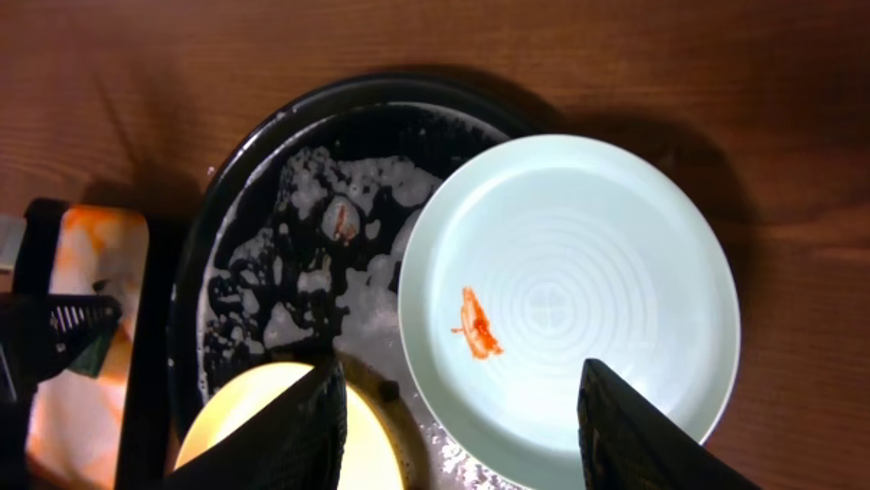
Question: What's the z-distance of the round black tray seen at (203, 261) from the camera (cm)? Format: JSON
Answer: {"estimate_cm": 38.3}

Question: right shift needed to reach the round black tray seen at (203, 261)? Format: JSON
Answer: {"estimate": false}

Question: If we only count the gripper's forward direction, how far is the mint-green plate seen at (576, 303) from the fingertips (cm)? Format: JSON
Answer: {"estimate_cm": 14.5}

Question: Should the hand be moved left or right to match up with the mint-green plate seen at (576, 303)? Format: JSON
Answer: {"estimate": "right"}

